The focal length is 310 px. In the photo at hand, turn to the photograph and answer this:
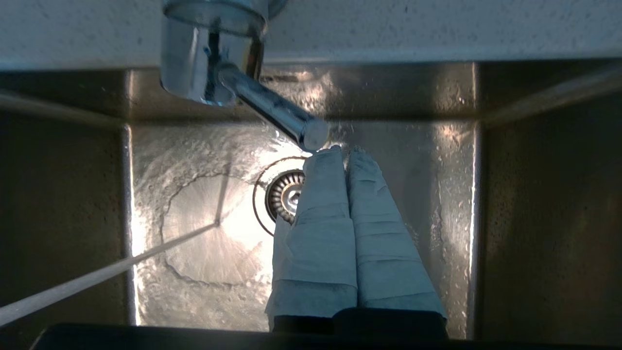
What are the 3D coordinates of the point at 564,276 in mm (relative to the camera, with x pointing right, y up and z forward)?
(209, -84, 256)

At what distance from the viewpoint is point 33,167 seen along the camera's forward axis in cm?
30.9

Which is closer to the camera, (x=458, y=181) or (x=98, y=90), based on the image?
(x=98, y=90)

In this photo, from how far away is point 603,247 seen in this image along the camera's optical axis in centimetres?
22.2

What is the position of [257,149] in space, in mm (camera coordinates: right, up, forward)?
(-73, 35, 418)

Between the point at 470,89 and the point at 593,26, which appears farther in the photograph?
the point at 470,89

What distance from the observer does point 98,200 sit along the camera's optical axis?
38.8 centimetres

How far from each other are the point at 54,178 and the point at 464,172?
47.5cm

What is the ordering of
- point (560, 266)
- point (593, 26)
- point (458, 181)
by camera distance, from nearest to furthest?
point (593, 26), point (560, 266), point (458, 181)

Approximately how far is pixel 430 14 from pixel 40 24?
265 millimetres

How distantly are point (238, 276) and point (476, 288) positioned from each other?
31.5cm

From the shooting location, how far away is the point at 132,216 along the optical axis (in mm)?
432

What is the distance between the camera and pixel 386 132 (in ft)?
1.33

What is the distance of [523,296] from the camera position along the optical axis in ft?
1.02

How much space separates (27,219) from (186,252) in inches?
7.01

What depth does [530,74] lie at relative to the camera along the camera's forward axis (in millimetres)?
232

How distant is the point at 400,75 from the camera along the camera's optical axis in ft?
0.79

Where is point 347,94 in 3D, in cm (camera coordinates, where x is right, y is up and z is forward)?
(3.2, 7.6, 29.1)

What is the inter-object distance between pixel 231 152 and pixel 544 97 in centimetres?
34.7

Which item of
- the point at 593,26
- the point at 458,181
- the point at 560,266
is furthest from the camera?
the point at 458,181

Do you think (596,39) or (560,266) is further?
(560,266)

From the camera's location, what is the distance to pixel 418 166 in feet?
1.33
